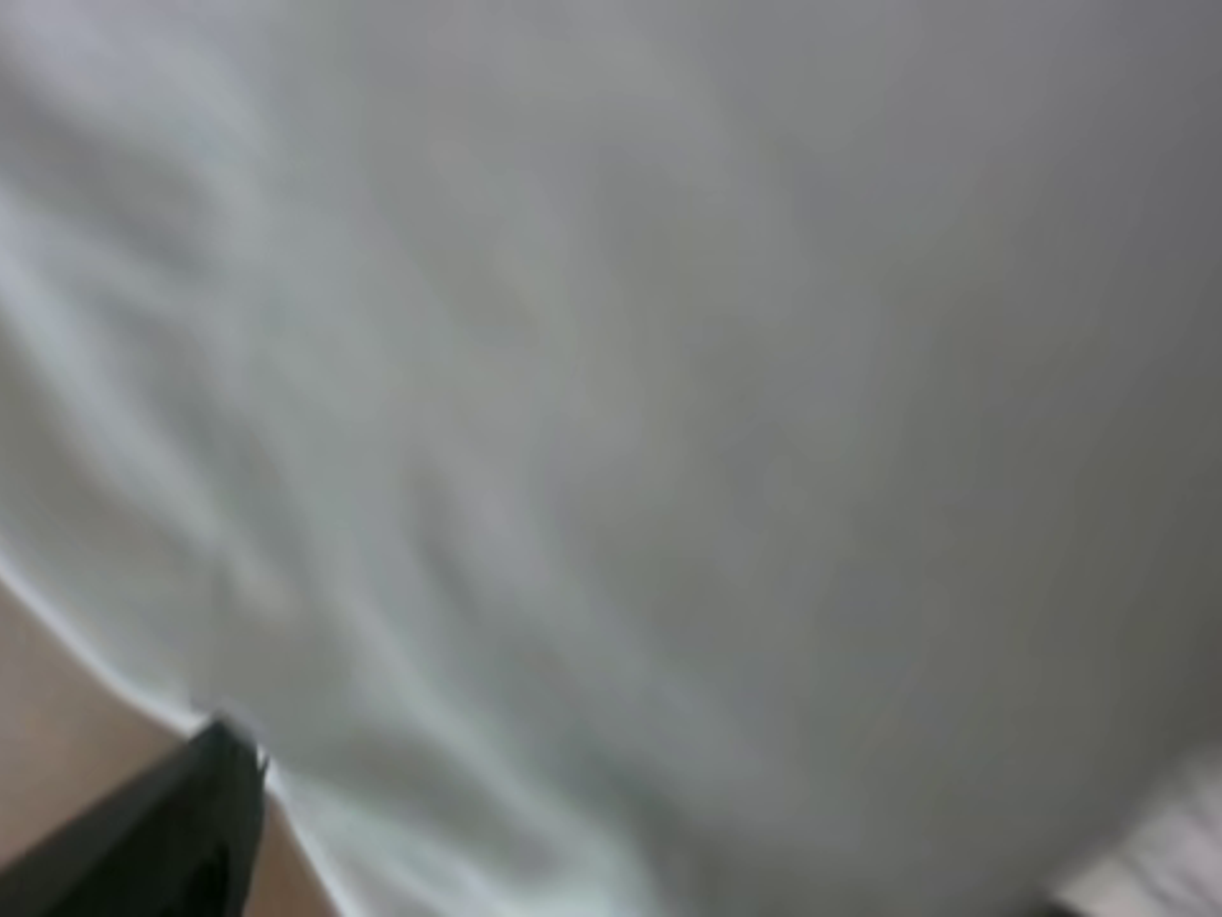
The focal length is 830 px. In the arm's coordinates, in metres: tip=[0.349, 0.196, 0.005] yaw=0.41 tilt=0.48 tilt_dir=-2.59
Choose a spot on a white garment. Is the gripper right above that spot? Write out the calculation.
White garment: at (612, 398)
Where the gripper would land: (567, 665)
Offset right in the picture: about 0.004 m
Offset up in the picture: about 0.040 m
Picture right, in the arm's axes = (cos(yaw), sin(yaw)) = (cos(0.41), sin(0.41)) = (0.917, 0.399)
Picture up, in the arm's axes = (-sin(yaw), cos(yaw)) = (-0.399, 0.917)
Move = offset right * picture right + offset up * picture up = 0.004 * (0.917, 0.399) + 0.040 * (-0.399, 0.917) = (-0.012, 0.038) m
New position = tip + move = (0.349, 0.196) + (-0.012, 0.038) = (0.337, 0.234) m
Length of the move = sqrt((-0.012)^2 + 0.038^2) = 0.040 m
Lined up (within 0.02 m)? 0.040 >= 0.02, so no
